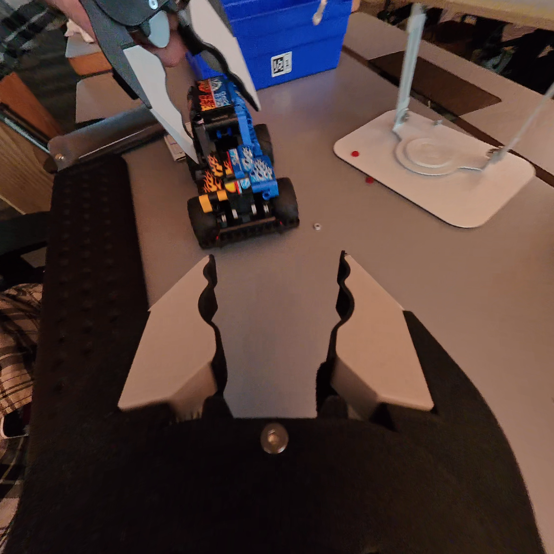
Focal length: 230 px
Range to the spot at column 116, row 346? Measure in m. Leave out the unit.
0.074
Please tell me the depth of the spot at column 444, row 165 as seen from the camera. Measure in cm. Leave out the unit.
30.8
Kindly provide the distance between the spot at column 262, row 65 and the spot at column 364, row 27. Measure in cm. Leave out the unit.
37.7
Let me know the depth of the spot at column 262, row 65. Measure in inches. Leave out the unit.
16.9
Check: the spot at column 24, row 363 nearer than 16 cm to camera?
no
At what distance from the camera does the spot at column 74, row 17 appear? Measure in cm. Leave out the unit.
19.8
